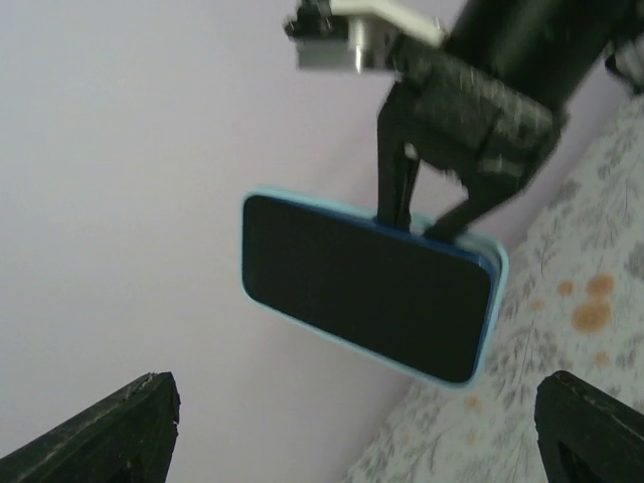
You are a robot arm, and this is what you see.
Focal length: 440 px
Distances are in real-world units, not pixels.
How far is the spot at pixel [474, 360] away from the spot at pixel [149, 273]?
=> roughly 34.9 centimeters
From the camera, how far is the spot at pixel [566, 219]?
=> roughly 55.8 centimeters
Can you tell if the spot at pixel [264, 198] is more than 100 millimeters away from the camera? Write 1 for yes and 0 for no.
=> 1
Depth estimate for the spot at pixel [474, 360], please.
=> roughly 19.3 centimeters
